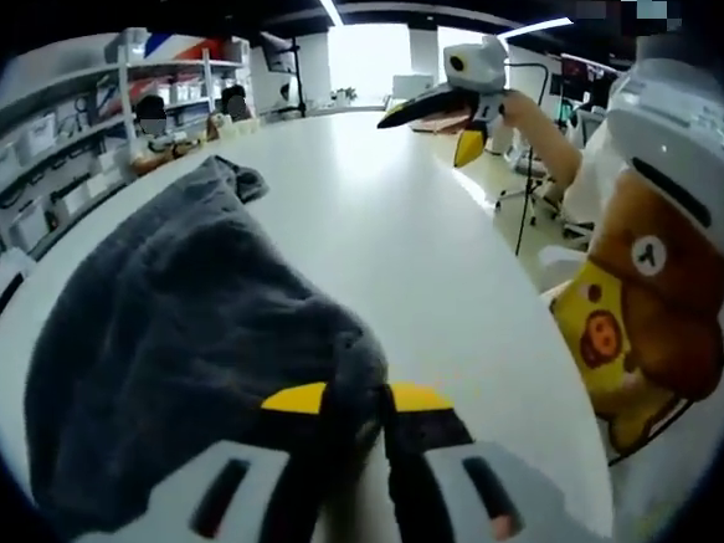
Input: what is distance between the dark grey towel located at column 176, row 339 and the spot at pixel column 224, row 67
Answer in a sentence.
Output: The real-world distance between the dark grey towel located at column 176, row 339 and the spot at pixel column 224, row 67 is approximately 477.2 centimetres.
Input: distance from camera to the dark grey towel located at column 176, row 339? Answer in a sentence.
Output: The camera sees the dark grey towel located at column 176, row 339 at a depth of 14.7 centimetres.
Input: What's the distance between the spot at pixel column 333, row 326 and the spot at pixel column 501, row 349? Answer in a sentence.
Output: The segment joining the spot at pixel column 333, row 326 and the spot at pixel column 501, row 349 has a length of 10.3 centimetres.
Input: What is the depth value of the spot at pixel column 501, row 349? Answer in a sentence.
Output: From where the picture was taken, the spot at pixel column 501, row 349 is about 13.7 centimetres away.
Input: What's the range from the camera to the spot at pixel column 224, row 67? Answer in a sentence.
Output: The camera is separated from the spot at pixel column 224, row 67 by 282.4 centimetres.
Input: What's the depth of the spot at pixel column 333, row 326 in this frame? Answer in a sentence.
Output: The distance between the lens and the spot at pixel column 333, row 326 is 15.5 centimetres.
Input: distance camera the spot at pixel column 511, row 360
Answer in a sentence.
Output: The z-distance from the camera to the spot at pixel column 511, row 360 is 13.0 centimetres.
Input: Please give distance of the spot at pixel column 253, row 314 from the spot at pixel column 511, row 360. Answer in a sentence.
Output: The actual distance between the spot at pixel column 253, row 314 and the spot at pixel column 511, row 360 is close to 16.6 centimetres.
